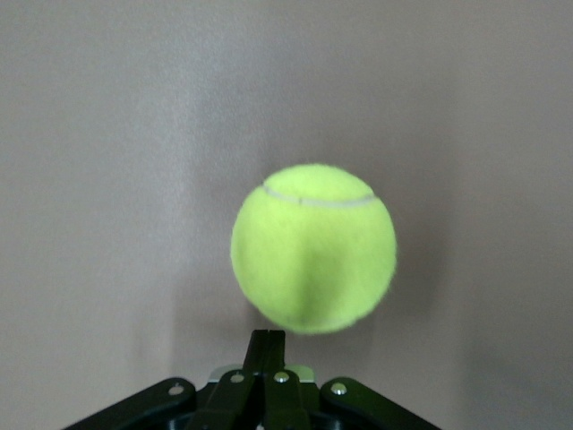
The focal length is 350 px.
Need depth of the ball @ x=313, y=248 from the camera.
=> 132 millimeters
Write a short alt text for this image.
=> Tennis ball in front of a black gripper
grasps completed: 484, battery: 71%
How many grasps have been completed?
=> 484 grasps
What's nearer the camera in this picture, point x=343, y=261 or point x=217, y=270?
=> point x=343, y=261
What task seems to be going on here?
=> Probably reaching to pick up the ball
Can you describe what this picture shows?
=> A bright yellow-green tennis ball sits on a plain grey surface, with the black tip of a gripper at the bottom of the view.
